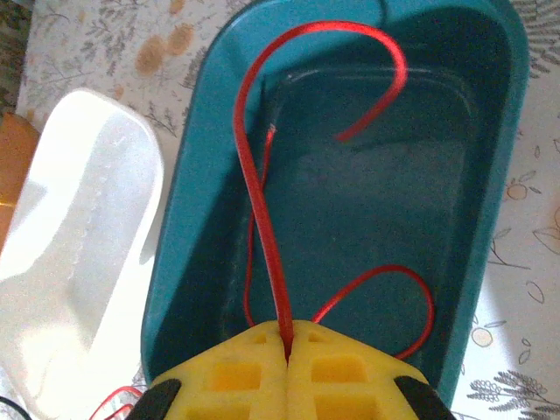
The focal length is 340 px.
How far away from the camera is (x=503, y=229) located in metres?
0.173

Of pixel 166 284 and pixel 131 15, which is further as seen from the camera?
pixel 131 15

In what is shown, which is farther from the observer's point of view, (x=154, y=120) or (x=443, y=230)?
(x=154, y=120)

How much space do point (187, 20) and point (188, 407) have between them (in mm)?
334

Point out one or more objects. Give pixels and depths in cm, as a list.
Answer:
- teal tub (185, 237): 21.3 cm

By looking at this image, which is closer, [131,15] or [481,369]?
[481,369]

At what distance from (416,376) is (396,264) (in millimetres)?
137

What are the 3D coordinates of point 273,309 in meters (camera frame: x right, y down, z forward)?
(-0.006, 0.067, 0.231)

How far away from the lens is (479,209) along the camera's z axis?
0.124m

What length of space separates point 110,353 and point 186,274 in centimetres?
8.8

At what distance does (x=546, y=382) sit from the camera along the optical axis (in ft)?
0.520

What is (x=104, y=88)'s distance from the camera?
36.6 cm

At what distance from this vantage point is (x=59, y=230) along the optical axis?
0.331 metres

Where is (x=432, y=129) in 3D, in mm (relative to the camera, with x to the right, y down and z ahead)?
(84, -45, 191)

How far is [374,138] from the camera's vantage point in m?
0.207

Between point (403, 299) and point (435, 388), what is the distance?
0.068 meters

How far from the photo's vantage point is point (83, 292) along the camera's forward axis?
1.126ft

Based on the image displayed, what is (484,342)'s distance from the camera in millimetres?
172
